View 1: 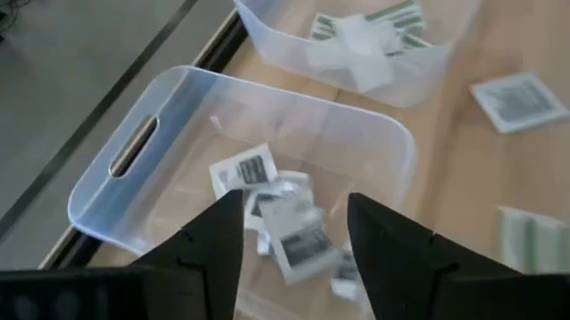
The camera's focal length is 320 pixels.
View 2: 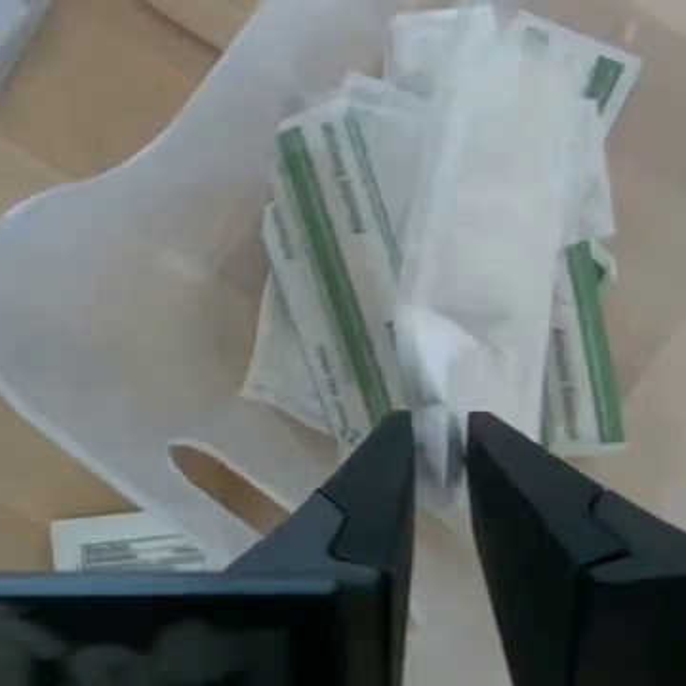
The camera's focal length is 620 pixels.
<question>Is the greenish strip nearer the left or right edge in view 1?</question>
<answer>Right.</answer>
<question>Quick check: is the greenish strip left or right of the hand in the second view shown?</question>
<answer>Right.</answer>
